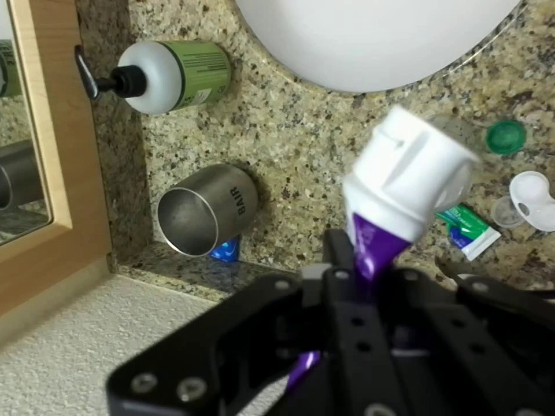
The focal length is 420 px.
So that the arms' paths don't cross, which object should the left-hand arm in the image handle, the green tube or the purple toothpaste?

the purple toothpaste

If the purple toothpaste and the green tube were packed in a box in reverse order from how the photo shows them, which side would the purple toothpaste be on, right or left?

right

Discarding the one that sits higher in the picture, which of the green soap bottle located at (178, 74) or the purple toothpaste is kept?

the purple toothpaste

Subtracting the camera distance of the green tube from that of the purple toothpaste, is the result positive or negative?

negative

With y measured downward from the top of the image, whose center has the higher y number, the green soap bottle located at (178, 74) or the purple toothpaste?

the purple toothpaste

